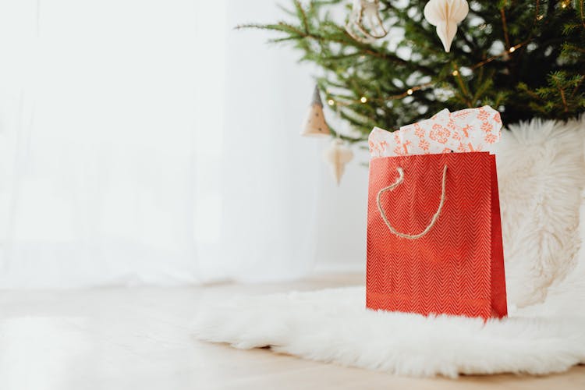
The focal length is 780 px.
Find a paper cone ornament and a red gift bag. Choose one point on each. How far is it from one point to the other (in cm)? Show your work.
Paper cone ornament: pixel (315, 118), depth ≈ 168.3 cm
Red gift bag: pixel (436, 236), depth ≈ 119.9 cm
Offset across the image ≈ 28.5 cm
Depth offset = 168.3 - 119.9 = 48.4 cm
Distance = sqrt(offset across the image^2 + depth offset^2) = sqrt(28.5^2 + 48.4^2) = 56.2 cm
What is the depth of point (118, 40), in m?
1.879
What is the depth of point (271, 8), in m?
2.188
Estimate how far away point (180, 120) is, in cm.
198.4
